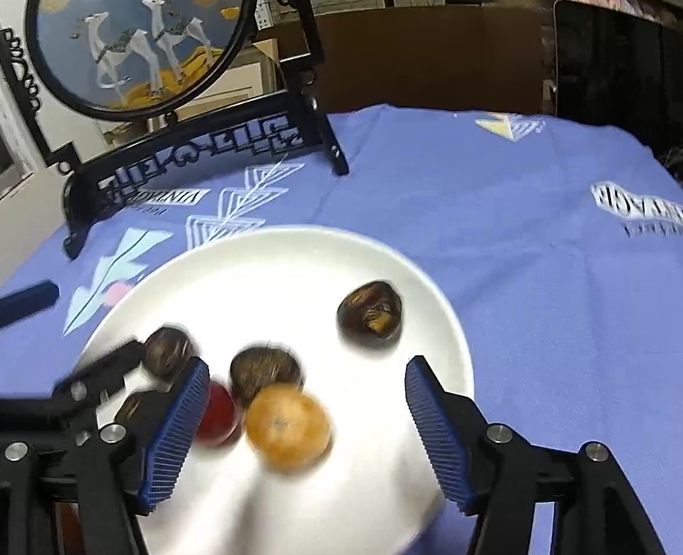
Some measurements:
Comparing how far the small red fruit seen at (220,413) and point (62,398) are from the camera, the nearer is point (62,398).
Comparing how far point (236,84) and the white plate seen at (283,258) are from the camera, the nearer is the white plate seen at (283,258).
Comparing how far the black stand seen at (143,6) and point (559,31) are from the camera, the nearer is the black stand seen at (143,6).
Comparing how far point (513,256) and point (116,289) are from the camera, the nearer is point (513,256).
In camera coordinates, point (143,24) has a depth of twenty-nine centimetres.
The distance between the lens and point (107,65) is thirty-one centimetres.
